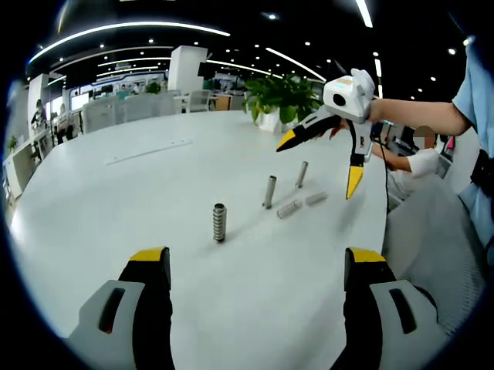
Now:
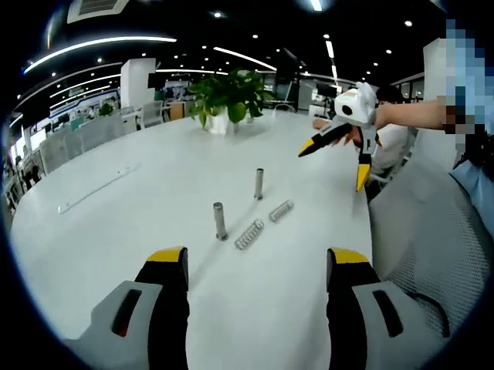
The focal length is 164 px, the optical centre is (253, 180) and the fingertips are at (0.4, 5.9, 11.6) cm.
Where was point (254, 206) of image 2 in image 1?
[295, 191]
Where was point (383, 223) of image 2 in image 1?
[395, 231]
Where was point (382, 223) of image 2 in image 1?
[394, 232]
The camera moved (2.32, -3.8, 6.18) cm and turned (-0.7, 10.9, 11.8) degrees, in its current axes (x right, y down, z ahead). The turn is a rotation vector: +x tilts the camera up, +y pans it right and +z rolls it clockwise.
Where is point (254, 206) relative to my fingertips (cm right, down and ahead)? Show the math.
Match in image 1: (295, 191)
Lens distortion: small
Corrected for the turn = (295, 191) rotated by (0.7, -10.9, -11.8) degrees = (264, 183)
Parallax in y = 183 - 206 = -23 px
Pixels from centre = 183 - 180 = 3 px
Depth = (focal length · move down - pixels from centre · move ahead) / parallax = (164 · (-3.8) - 3 · 6.18) / (-23) = (-623.2 - 18.54) / (-23) = -641.74 / (-23) = 27.9 cm
Right of the camera ≈ 0.1 cm
Down from the camera ≈ 4.6 cm
From the fingertips = (right, down, depth) - fingertips = (0.1, 4.6, 27.9) - (0.4, 5.9, 11.6) = (-0.3, -1.3, 16.3) cm
If I closed now, would that point be between the fingertips? no
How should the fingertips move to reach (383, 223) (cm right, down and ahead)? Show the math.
Match in image 1: (395, 231)
Lens distortion: too large to triangulate
Depth ≈ 21.7 cm
Right of the camera ≈ 23.1 cm
Down from the camera ≈ 7.7 cm
From the fingertips = (right, down, depth) - fingertips = (23.1, 7.7, 21.7) - (0.4, 5.9, 11.6) = (22.7, 1.8, 10.1) cm
If I closed now, would that point be between the fingertips? no
